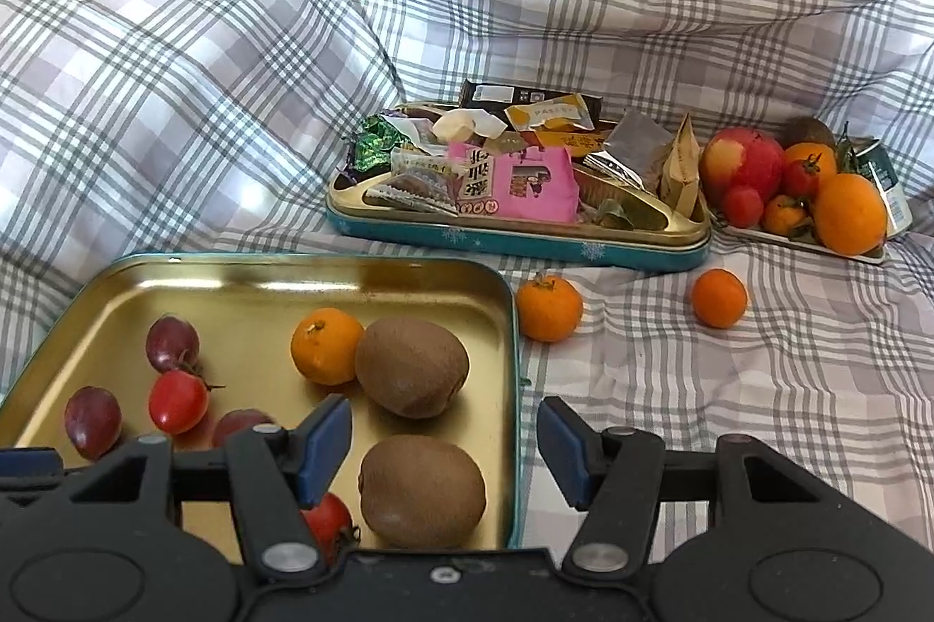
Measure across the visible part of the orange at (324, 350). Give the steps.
Real size ≈ 4.3 cm
Edge pixels: (318, 383), (332, 308)
Apparent size = sqrt((332 - 318)^2 + (383 - 308)^2) = 76 px
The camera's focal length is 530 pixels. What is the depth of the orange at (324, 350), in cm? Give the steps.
Depth = focal length * real size / apparent size = 530 * 4.3 / 76 = 30.0 cm
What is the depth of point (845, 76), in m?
0.374
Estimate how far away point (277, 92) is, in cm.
43.2
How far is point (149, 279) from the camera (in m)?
0.360
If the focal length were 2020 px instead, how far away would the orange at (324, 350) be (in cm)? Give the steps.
Depth = focal length * real size / apparent size = 2020 * 4.3 / 76 = 114.3 cm
